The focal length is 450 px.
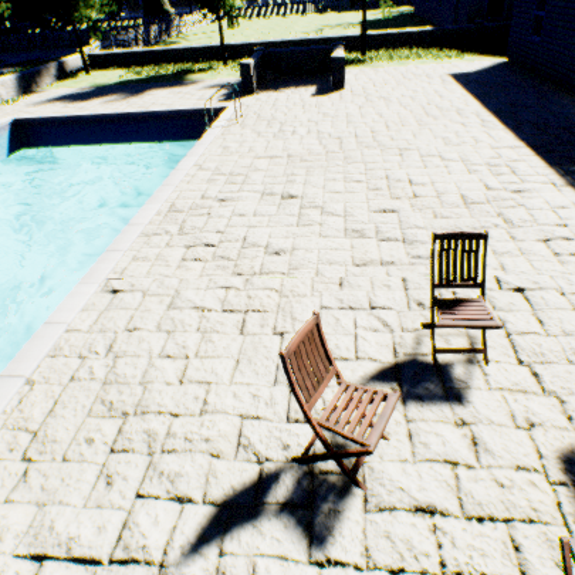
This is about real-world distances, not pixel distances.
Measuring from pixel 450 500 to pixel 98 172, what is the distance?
15687 millimetres

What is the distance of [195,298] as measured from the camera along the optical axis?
5.70m

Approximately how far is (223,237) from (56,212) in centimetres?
986

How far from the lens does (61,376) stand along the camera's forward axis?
476cm

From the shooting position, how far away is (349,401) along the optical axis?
12.6 ft

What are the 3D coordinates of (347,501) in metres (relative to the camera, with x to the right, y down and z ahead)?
(0.44, 1.56, 3.48)

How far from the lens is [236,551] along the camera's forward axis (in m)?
3.26

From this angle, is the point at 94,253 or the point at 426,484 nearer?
the point at 426,484

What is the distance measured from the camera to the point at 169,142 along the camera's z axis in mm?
14880

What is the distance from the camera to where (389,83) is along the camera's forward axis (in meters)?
15.2

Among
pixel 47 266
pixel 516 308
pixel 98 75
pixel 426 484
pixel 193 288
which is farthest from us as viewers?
pixel 98 75

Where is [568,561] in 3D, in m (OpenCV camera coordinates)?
(1.53, 1.48, 2.60)

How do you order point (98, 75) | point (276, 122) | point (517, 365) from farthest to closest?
point (98, 75)
point (276, 122)
point (517, 365)

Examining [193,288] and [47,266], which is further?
[47,266]

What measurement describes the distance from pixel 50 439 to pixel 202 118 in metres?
12.3

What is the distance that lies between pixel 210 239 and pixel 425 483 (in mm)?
4616

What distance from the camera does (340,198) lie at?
7800 millimetres

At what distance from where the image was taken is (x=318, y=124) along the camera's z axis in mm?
11682

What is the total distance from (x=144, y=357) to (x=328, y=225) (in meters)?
3.47

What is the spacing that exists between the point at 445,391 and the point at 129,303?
3.81 metres

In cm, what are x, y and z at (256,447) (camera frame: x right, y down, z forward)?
(-26, 132, 391)

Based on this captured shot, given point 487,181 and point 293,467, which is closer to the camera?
point 293,467

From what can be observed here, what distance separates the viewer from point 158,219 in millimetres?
7655
